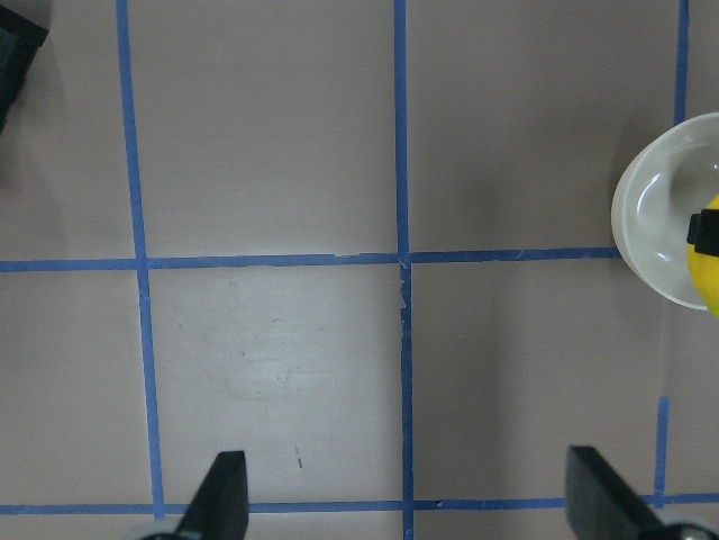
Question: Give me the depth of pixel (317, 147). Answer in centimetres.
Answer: Its depth is about 46.4 centimetres.

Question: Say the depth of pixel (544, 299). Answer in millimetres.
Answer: Approximately 479 millimetres.

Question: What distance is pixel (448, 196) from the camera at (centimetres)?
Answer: Pixel (448, 196) sits about 46.8 centimetres away.

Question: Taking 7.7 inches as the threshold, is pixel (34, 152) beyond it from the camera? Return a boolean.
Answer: true

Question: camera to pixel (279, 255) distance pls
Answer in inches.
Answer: I'd estimate 18.8 inches.

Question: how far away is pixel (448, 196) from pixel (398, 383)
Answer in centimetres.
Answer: 17.9 centimetres

